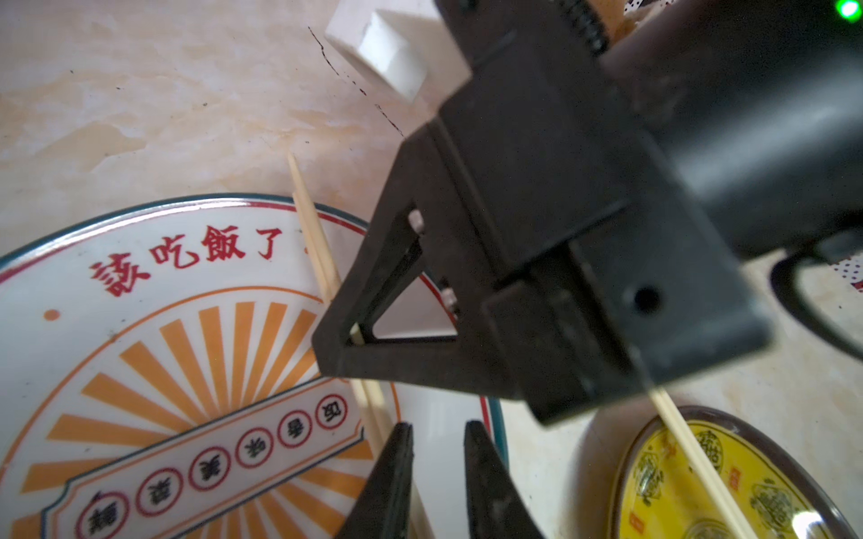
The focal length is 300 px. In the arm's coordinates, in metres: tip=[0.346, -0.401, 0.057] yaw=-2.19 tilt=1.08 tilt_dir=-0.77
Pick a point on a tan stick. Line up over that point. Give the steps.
Tan stick: at (693, 448)
Where the gripper would land: (436, 437)
Error right in the picture ≈ 0.129 m
Error up in the picture ≈ 0.001 m
Picture right, in the arm's axes = (cos(yaw), sin(yaw)) = (cos(-2.19), sin(-2.19)) = (-0.580, -0.814)
Picture up, in the arm's axes = (-sin(yaw), cos(yaw)) = (0.814, -0.580)
Move = error right × picture right + error up × picture up = 0.129 × (-0.580, -0.814) + 0.001 × (0.814, -0.580) = (-0.074, -0.106) m
Target = tip + move = (0.346, -0.401) + (-0.074, -0.106) = (0.272, -0.507) m
Distance to move = √((-0.074)² + (-0.106)²) = 0.129 m
Lined up already (within 0.02 m)? 0.129 ≥ 0.02, so no
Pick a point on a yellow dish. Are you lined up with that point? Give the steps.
Yellow dish: at (660, 502)
Where the gripper would land: (436, 437)
Error right in the picture ≈ 0.122 m
Error up in the picture ≈ -0.018 m
Picture right, in the arm's axes = (cos(yaw), sin(yaw)) = (cos(-2.19), sin(-2.19)) = (-0.580, -0.814)
Picture up, in the arm's axes = (-sin(yaw), cos(yaw)) = (0.814, -0.580)
Move = error right × picture right + error up × picture up = 0.122 × (-0.580, -0.814) + (-0.018) × (0.814, -0.580) = (-0.085, -0.089) m
Target = tip + move = (0.346, -0.401) + (-0.085, -0.089) = (0.261, -0.490) m
Distance to move = √((-0.085)² + (-0.089)²) = 0.123 m
Lined up (within 0.02 m)? 0.123 ≥ 0.02, so no
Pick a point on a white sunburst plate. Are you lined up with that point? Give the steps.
White sunburst plate: at (175, 423)
Where the gripper would land: (436, 437)
Error right in the picture ≈ -0.088 m
Error up in the picture ≈ 0.007 m
Picture right, in the arm's axes = (cos(yaw), sin(yaw)) = (cos(-2.19), sin(-2.19)) = (-0.580, -0.814)
Picture up, in the arm's axes = (-sin(yaw), cos(yaw)) = (0.814, -0.580)
Move = error right × picture right + error up × picture up = -0.088 × (-0.580, -0.814) + 0.007 × (0.814, -0.580) = (0.057, 0.068) m
Target = tip + move = (0.346, -0.401) + (0.057, 0.068) = (0.403, -0.333) m
Distance to move = √(0.057² + 0.068²) = 0.089 m
Lined up (within 0.02 m)? 0.089 ≥ 0.02, so no
